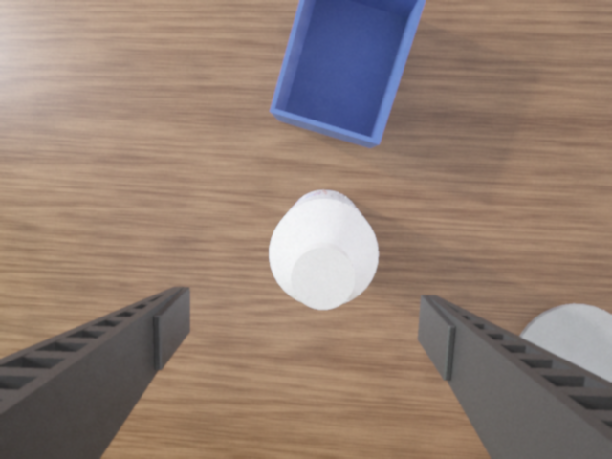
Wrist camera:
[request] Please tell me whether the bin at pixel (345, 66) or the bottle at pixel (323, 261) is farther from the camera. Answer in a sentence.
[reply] Between the bin at pixel (345, 66) and the bottle at pixel (323, 261), the greater distance from the camera belongs to the bin.
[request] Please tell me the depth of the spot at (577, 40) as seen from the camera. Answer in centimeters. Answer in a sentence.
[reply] From where the picture was taken, the spot at (577, 40) is about 30.9 centimeters away.
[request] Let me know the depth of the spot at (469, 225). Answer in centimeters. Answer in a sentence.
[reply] Looking through the camera, the spot at (469, 225) is about 33.6 centimeters away.
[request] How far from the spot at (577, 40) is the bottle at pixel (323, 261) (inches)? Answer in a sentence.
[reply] The bottle at pixel (323, 261) and the spot at (577, 40) sit about 11.6 inches from each other.
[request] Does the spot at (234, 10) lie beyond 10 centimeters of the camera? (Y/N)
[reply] Y
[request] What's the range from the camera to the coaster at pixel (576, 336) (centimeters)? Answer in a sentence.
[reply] The estimated depth of the coaster at pixel (576, 336) from the camera is 34.3 centimeters.
